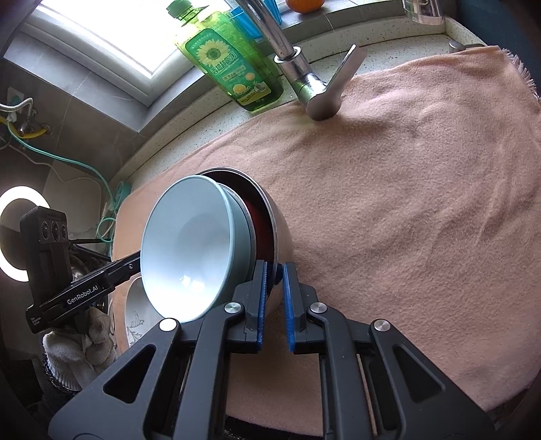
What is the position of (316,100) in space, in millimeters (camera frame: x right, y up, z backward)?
(48, 120, -194)

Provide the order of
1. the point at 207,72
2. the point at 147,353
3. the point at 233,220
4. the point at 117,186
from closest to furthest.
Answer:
the point at 147,353, the point at 233,220, the point at 207,72, the point at 117,186

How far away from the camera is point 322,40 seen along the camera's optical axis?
10.62 inches

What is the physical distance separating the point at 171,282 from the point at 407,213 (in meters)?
0.215

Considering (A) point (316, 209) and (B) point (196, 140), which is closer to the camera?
(A) point (316, 209)

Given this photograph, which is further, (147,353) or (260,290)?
(260,290)

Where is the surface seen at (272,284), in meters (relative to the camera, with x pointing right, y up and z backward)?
(0.000, -0.046, -0.129)

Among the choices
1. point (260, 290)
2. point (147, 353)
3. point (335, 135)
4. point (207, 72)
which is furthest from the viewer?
point (207, 72)

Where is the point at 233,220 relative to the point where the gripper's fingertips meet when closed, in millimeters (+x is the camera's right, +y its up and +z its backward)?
(-24, 32, 7)

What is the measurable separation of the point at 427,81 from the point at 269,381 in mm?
396

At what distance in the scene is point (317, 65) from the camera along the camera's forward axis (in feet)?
1.013

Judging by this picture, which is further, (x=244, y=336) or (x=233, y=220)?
(x=233, y=220)

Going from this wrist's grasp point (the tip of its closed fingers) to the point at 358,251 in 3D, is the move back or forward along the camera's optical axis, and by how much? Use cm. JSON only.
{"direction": "forward", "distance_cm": 4.2}

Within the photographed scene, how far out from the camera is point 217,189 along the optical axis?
144 mm

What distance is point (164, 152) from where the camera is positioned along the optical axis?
496mm

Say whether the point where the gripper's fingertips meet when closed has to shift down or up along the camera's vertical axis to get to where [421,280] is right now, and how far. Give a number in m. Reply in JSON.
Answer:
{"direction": "down", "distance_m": 0.020}

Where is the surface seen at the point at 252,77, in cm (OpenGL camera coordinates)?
(-3.0, 21.2, -27.3)

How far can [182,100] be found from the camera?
15.36 inches

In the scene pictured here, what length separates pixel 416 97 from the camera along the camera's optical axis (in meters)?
0.168

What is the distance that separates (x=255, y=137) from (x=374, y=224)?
193 millimetres

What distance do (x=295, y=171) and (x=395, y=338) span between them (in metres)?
0.194

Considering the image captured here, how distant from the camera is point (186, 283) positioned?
0.523 ft

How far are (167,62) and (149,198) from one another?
356mm

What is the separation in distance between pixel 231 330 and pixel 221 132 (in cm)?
38.1

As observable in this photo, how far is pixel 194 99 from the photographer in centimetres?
39.4

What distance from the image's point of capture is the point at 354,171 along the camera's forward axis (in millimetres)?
192

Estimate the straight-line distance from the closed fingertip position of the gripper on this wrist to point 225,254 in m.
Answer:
0.047
